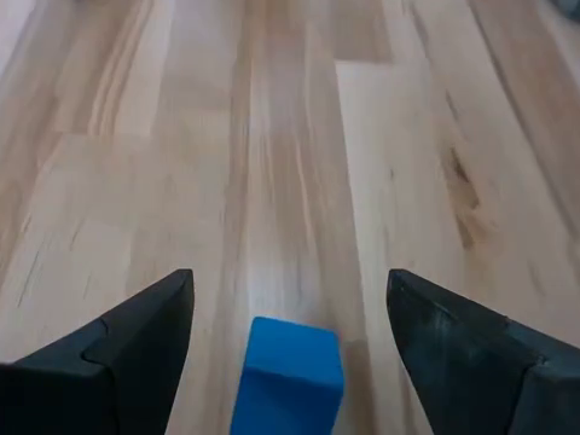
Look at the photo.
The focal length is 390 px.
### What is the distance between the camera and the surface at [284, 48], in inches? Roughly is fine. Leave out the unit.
8

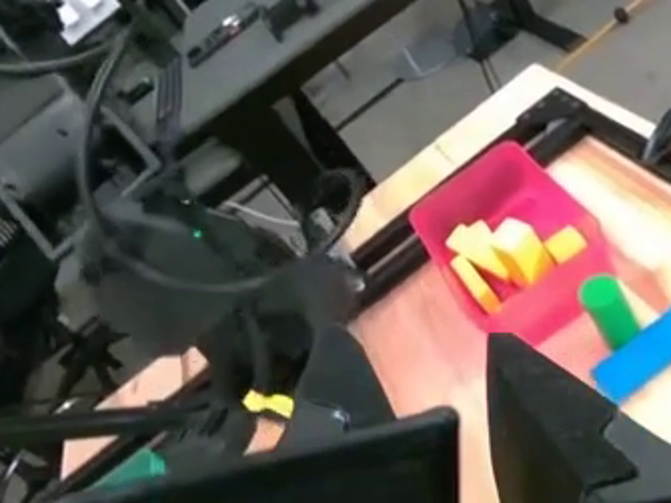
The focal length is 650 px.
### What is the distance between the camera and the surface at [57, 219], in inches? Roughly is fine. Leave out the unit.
15

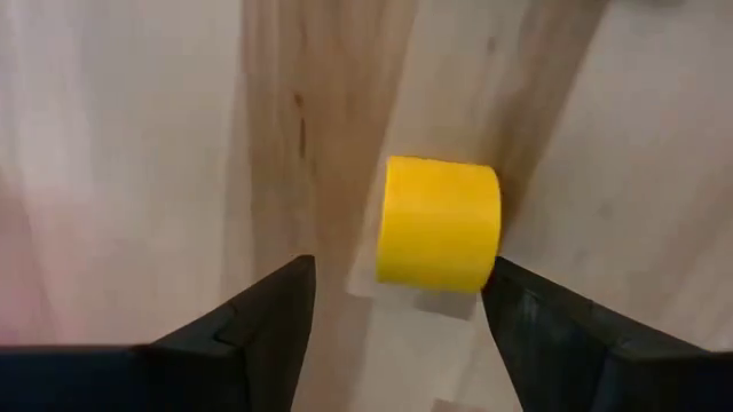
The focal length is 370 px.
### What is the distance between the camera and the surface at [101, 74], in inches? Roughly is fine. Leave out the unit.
4

